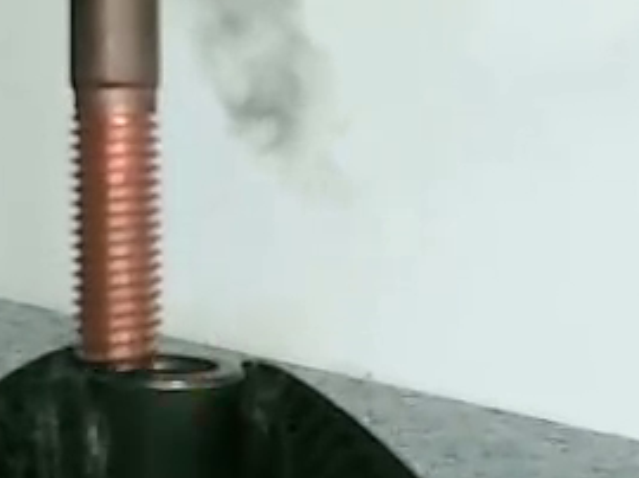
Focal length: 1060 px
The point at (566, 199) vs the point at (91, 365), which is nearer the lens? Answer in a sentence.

Comparing the point at (566, 199) with the point at (91, 365), the nearer to the camera is the point at (91, 365).

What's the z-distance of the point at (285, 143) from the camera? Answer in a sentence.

Judging by eye, the point at (285, 143) is 49cm from the camera.

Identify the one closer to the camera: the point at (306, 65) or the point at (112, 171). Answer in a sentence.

Looking at the point at (306, 65) and the point at (112, 171), the camera sits closer to the point at (112, 171).

